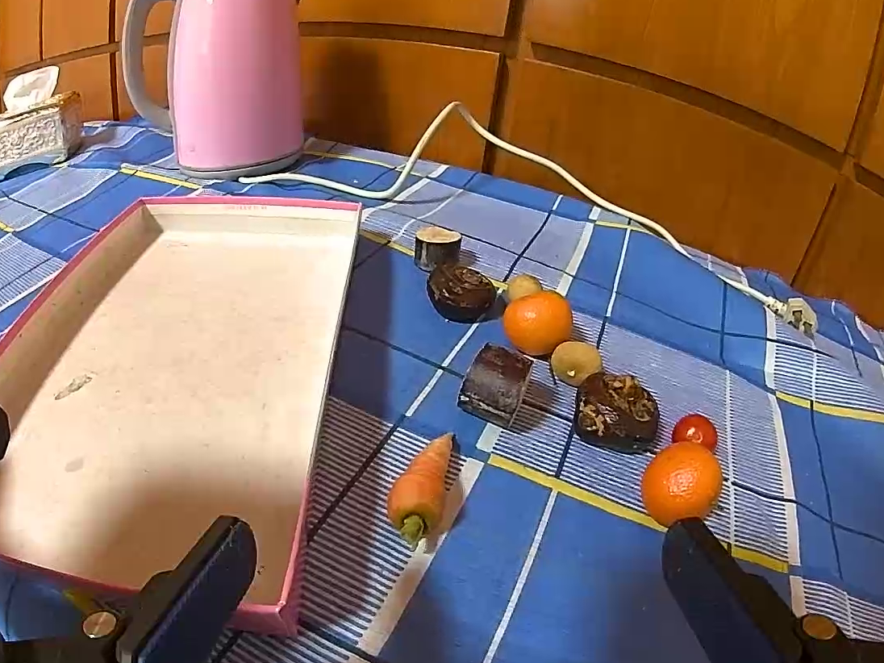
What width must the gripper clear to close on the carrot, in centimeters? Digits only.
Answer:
2.0
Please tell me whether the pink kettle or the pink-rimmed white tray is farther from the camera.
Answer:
pink kettle
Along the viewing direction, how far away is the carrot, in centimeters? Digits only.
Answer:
18.1
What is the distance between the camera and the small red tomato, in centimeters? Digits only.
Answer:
23.8
